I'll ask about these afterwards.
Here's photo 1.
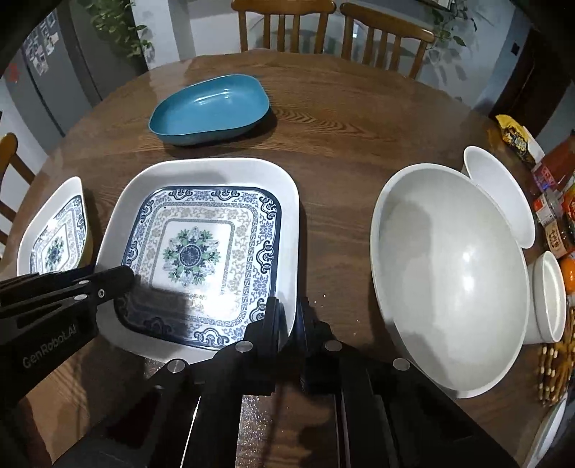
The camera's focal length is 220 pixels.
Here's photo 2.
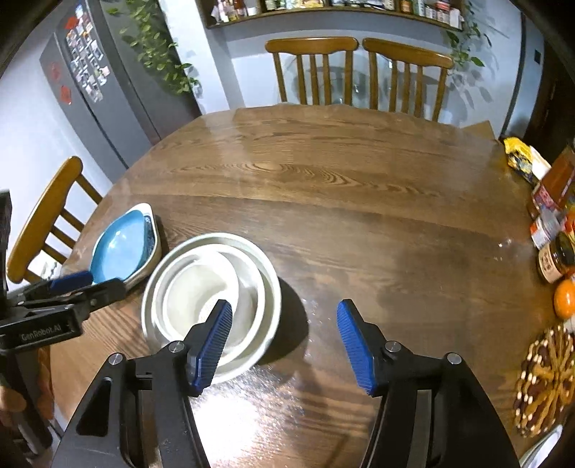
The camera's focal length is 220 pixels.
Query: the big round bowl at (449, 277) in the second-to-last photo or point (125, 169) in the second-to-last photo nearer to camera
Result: For the big round bowl at (449, 277) in the second-to-last photo versus point (125, 169) in the second-to-last photo, closer to the camera is the big round bowl at (449, 277) in the second-to-last photo.
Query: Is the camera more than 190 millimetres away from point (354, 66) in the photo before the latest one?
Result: Yes
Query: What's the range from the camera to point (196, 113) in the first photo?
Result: Point (196, 113) in the first photo is at a depth of 210 millimetres.
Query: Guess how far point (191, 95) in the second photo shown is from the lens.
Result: The camera is separated from point (191, 95) in the second photo shown by 1072 millimetres.
